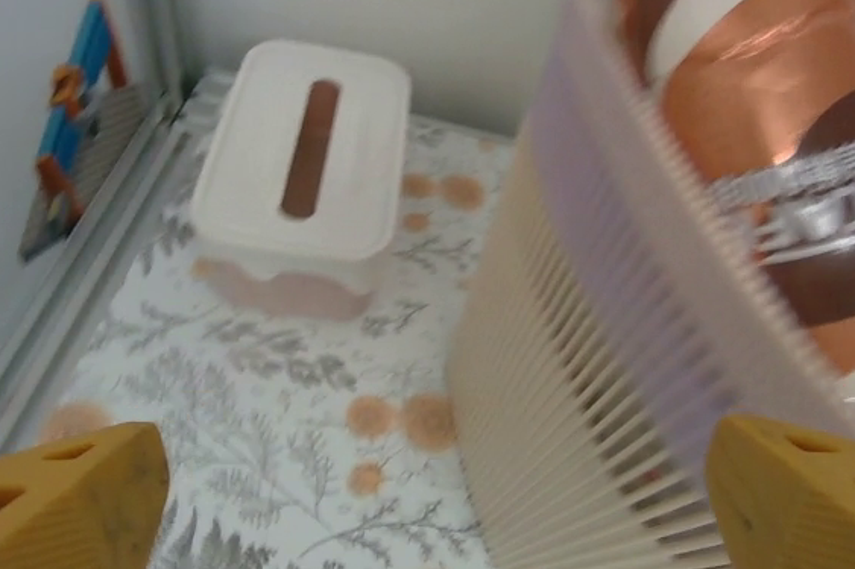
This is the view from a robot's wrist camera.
Where along the depth axis is the orange-labelled bottle located at (x=772, y=150), counting from the camera? Answer in a sentence.
It's roughly 12.8cm from the lens.

Where along the depth axis is the metal frame rail located at (x=81, y=242), counting from the camera? Answer in a sentence.
It's roughly 47.0cm from the lens.

Where along the depth axis is the white slotted box located at (x=301, y=158), counting from the camera? Answer in a sentence.
It's roughly 40.1cm from the lens.

how long the white slotted box located at (x=301, y=158) is? Tell me briefly.
Probably 20.6cm.

How wide is the white slotted box located at (x=301, y=158), so I know how far to open the claw? Tell me briefly.
Around 12.5cm, I'd say.

